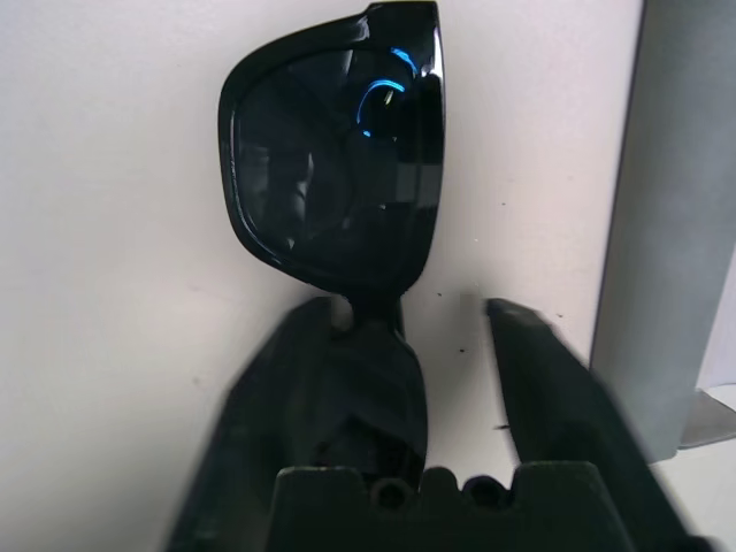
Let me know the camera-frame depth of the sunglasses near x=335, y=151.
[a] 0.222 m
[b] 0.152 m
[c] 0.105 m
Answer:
[c]
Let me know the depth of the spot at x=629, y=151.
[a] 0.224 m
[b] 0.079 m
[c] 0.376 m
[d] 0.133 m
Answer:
[d]
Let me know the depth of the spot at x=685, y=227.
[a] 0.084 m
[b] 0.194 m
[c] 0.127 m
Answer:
[c]
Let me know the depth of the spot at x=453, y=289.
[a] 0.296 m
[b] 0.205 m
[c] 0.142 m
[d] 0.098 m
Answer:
[c]
